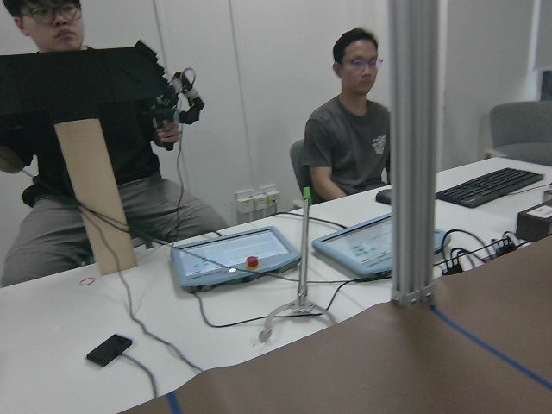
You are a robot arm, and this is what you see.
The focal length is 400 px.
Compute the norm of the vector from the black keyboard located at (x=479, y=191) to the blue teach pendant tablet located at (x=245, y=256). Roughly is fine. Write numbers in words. Eighty-three centimetres.
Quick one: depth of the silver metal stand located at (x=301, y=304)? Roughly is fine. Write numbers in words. Eighty-one centimetres.
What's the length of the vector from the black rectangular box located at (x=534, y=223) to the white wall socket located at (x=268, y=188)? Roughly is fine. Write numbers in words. One hundred seventy-six centimetres.
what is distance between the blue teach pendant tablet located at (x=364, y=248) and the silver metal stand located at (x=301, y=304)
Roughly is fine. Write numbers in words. Twenty-seven centimetres.
